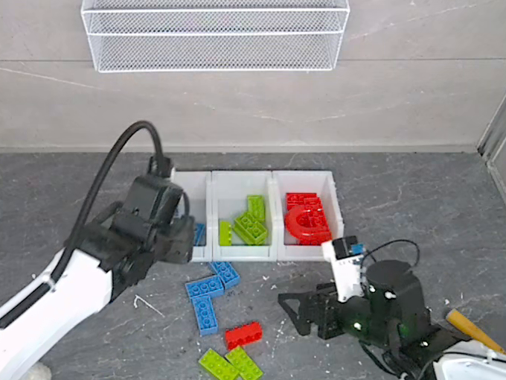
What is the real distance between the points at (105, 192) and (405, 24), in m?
0.687
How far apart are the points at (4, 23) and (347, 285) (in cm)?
77.4
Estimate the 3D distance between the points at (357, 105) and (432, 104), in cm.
16.4
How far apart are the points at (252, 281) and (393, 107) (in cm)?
50.2
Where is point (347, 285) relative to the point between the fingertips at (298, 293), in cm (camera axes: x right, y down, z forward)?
5.7, -2.8, -8.9
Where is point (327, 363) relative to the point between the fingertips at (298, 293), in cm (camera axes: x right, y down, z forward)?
5.4, 12.3, 3.1
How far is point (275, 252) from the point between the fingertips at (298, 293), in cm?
14.0
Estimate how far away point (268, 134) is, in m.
1.227
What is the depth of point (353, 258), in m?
0.788
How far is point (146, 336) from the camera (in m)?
0.948
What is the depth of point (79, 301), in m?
0.576
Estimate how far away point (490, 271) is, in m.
1.039
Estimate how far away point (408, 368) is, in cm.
65.9
